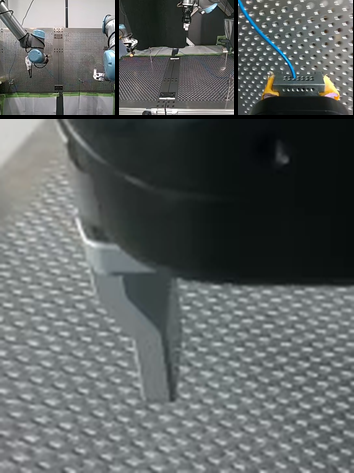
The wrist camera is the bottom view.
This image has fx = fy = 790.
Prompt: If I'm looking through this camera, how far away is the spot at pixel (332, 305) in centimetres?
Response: 76.1

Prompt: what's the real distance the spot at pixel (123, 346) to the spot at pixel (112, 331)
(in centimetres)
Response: 2.3

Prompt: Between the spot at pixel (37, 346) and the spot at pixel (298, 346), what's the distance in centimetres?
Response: 22.9

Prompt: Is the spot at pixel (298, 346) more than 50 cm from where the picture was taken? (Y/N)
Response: Y.

